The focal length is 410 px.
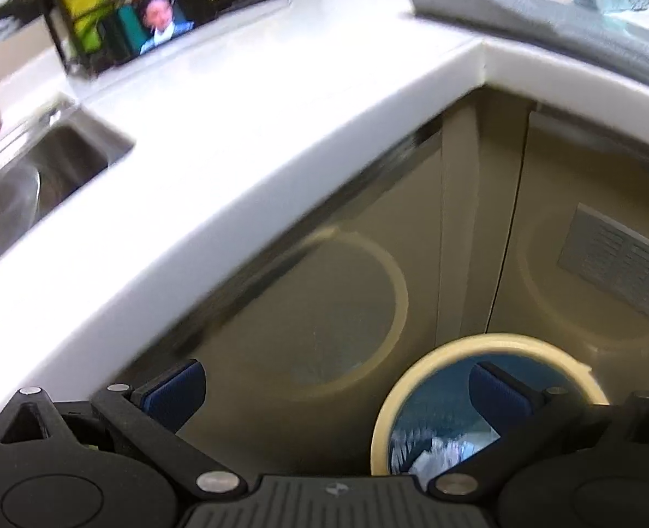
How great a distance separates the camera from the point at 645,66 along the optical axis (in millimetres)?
179

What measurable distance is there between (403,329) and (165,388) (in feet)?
1.074

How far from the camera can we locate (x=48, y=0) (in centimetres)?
42.3

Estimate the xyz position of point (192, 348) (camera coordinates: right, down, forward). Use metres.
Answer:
(-0.070, 0.045, 0.205)

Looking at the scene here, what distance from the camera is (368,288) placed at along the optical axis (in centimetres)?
31.6

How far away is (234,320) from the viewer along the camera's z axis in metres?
0.220

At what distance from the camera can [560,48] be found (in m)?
0.226

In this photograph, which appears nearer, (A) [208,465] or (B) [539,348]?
(A) [208,465]

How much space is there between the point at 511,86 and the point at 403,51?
87 mm

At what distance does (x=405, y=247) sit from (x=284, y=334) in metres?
0.130

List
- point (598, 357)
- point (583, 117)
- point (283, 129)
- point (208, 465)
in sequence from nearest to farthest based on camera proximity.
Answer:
point (208, 465), point (283, 129), point (583, 117), point (598, 357)

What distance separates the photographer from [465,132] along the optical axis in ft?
1.041

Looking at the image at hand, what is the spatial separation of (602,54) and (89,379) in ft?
1.147

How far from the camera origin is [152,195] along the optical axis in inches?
7.53

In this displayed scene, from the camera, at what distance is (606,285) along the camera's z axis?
33.2 centimetres

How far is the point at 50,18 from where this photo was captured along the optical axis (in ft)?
1.461

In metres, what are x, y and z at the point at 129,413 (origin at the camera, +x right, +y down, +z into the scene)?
(-0.045, 0.034, 0.082)

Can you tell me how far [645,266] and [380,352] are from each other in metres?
0.270

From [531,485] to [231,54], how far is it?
1.258 feet

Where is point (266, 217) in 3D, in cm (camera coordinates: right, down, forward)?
(-2.8, -2.2, 19.3)

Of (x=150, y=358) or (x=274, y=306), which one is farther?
(x=274, y=306)

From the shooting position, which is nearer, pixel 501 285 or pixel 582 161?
pixel 582 161

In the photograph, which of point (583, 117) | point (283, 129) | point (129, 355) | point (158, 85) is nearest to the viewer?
point (129, 355)
